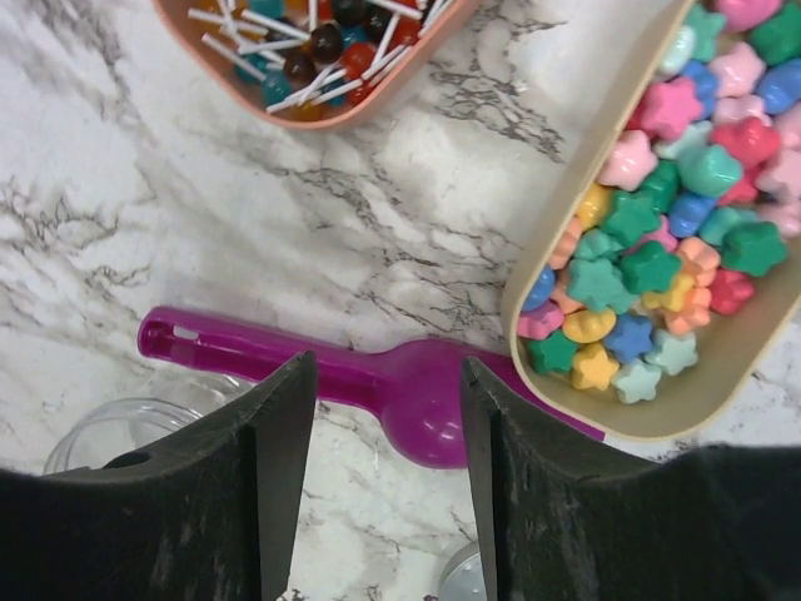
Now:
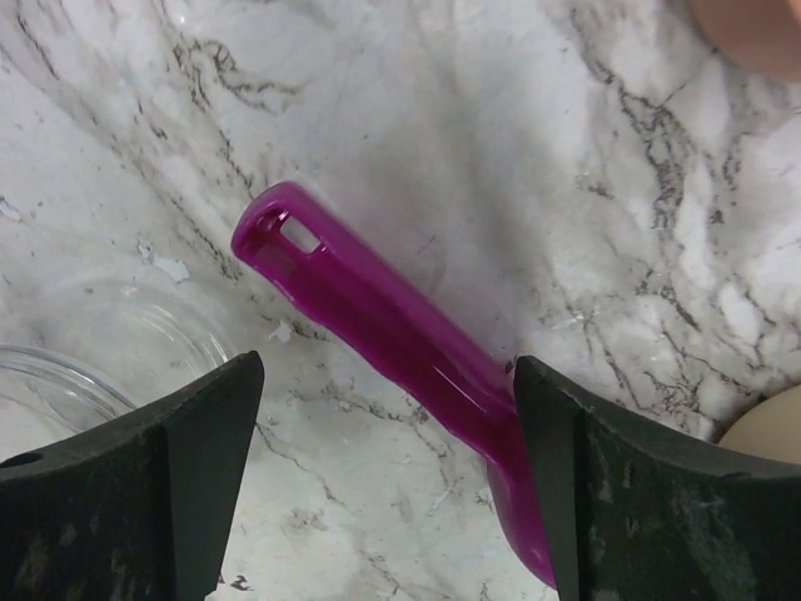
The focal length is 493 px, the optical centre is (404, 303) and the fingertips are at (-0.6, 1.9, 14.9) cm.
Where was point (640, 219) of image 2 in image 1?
[356, 227]
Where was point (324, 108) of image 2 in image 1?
[165, 267]
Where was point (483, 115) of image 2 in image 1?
[241, 225]
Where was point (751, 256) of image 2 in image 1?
[432, 209]
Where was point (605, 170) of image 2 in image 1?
[318, 214]
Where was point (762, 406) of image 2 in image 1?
[506, 288]
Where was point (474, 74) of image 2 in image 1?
[224, 208]
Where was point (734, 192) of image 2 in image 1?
[392, 184]
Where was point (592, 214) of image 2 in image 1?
[330, 239]
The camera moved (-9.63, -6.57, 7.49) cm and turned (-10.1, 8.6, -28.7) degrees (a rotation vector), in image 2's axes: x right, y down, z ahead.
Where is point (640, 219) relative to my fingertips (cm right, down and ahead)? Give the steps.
Match in image 1: (356, 227)
Lens distortion: small
With the camera's turn undone = (356, 227) rotated by (10.1, -8.6, 28.7) degrees = (347, 102)
Parallax in x = 347 - 640 = -293 px
Pixels from centre = 347 - 404 = -57 px
Depth = (focal length · move right - pixels from centre · move ahead) / parallax = (493 · (-9.63) - (-57) · 7.49) / (-293) = (-4747.59 - (-426.93)) / (-293) = -4320.66 / (-293) = 14.7 cm
Right of the camera = (x - centre x) · depth / focal length = (640 - 404) · 14.7 / 493 = 7.0 cm
Down from the camera = (y - centre y) · depth / focal length = (219 - 303) · 14.7 / 493 = -2.5 cm
From the fingertips = (right, down, depth) - fingertips = (7.0, -2.5, 14.7) - (-0.6, 1.9, 14.9) = (7.6, -4.4, -0.2) cm
Between the fingers? no
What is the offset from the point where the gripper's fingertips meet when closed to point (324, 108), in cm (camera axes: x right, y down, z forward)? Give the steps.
Match in image 1: (165, 267)
Lens distortion: small
With the camera's turn undone = (165, 267) rotated by (10.1, -8.6, 28.7) degrees = (131, 26)
Parallax in x = 131 - 324 = -193 px
Pixels from centre = 131 - 404 = -273 px
Depth = (focal length · move right - pixels from centre · move ahead) / parallax = (493 · (-9.63) - (-273) · 7.49) / (-193) = (-4747.59 - (-2044.77)) / (-193) = -2702.82 / (-193) = 14.0 cm
Right of the camera = (x - centre x) · depth / focal length = (324 - 404) · 14.0 / 493 = -2.3 cm
Down from the camera = (y - centre y) · depth / focal length = (108 - 303) · 14.0 / 493 = -5.5 cm
From the fingertips = (right, down, depth) - fingertips = (-2.3, -5.5, 14.0) - (-0.6, 1.9, 14.9) = (-1.7, -7.4, -0.9) cm
Between the fingers? no
